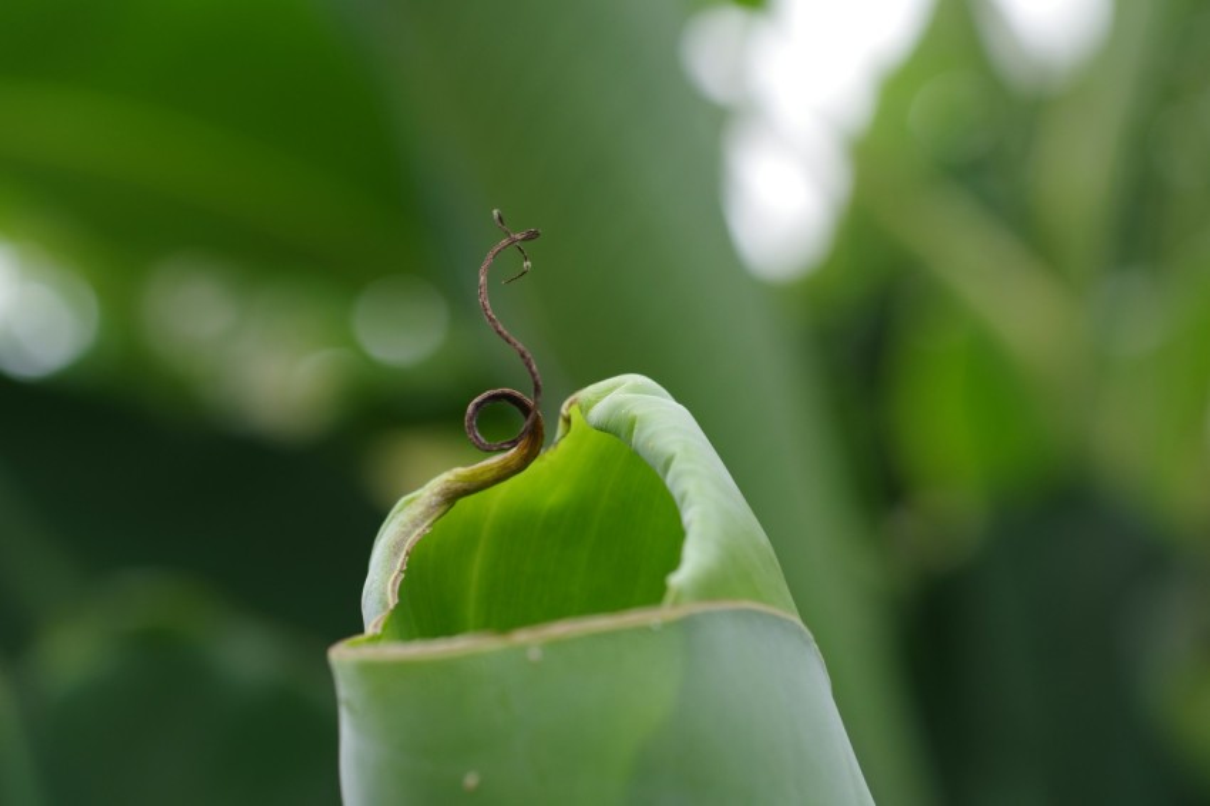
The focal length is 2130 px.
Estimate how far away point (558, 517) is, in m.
0.36
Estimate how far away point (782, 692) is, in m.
0.30
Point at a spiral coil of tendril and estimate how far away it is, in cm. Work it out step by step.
Position in the image: (514, 343)
Opposite edges: (500, 212), (503, 449)
Apparent size = √((503 − 500)² + (449 − 212)²) = 237 px
Real size ≈ 4.0 cm
Distance from the camera = focal length × real size / apparent size = 2130 × 4.0 / 237 = 35.9 cm
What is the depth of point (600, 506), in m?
0.35
